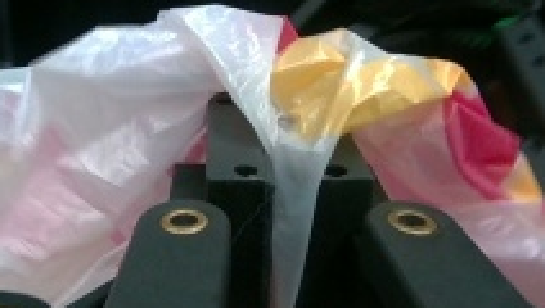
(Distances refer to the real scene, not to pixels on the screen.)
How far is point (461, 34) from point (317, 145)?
0.10 meters

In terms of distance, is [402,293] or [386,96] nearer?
[402,293]

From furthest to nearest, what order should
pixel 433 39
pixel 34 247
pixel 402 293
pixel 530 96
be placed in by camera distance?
pixel 433 39, pixel 34 247, pixel 530 96, pixel 402 293

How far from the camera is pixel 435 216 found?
0.256 ft

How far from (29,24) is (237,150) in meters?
1.86

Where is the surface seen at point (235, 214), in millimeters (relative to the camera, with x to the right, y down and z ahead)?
(-6, 9, 83)

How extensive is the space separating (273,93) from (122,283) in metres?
0.05

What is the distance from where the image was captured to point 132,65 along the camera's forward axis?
0.416 ft

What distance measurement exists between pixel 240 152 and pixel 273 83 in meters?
0.02

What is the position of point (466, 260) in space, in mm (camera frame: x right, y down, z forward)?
(23, 12, 70)

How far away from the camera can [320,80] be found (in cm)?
10.0

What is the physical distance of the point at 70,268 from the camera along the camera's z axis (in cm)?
14.7

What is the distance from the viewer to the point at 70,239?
0.15 m

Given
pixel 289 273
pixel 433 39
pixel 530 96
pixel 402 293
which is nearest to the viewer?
pixel 402 293

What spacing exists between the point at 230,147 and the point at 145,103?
0.05 meters

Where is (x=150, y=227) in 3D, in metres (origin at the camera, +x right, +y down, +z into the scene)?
(-0.016, 0.009, 0.071)

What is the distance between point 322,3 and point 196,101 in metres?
0.08

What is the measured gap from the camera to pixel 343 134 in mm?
92

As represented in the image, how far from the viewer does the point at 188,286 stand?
0.06 metres

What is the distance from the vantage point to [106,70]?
12.9 centimetres

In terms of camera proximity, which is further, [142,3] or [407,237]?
[142,3]

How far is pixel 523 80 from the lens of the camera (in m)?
0.13
